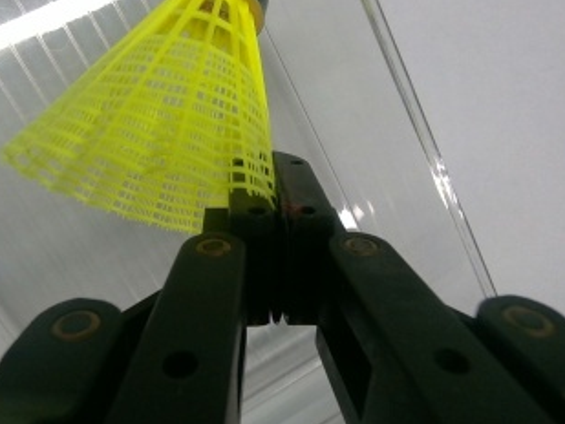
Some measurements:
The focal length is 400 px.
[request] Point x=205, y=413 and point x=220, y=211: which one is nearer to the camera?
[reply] Point x=205, y=413.
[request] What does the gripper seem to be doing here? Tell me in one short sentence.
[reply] It seems to be picking up or handling a yellow shuttlecock.
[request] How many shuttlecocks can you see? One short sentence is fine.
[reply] There is one shuttlecock in view.
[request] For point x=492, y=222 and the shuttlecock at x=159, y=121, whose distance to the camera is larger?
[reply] Point x=492, y=222.
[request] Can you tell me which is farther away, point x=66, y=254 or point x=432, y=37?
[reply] Point x=432, y=37.
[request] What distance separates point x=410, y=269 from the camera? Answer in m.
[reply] 0.077 metres.
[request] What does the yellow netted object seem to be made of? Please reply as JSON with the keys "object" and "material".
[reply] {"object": "yellow netted object", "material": "plastic"}
